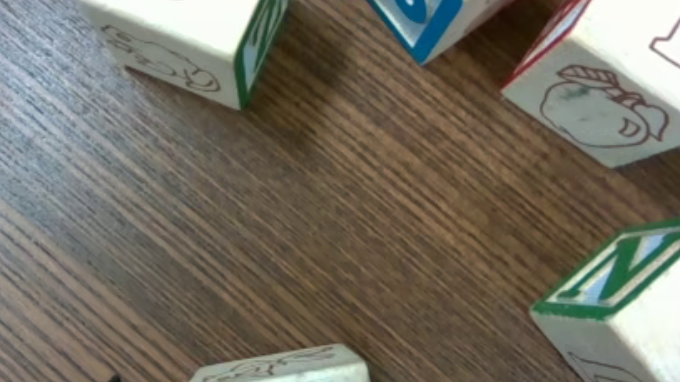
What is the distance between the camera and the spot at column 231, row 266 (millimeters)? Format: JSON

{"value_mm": 115}

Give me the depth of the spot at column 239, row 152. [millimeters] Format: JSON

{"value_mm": 119}

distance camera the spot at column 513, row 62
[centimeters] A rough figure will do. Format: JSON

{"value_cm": 13}

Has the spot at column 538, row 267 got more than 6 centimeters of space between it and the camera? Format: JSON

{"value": true}

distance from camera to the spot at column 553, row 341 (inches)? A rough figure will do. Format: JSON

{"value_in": 5}

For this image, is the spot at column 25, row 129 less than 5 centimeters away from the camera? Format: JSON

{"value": false}

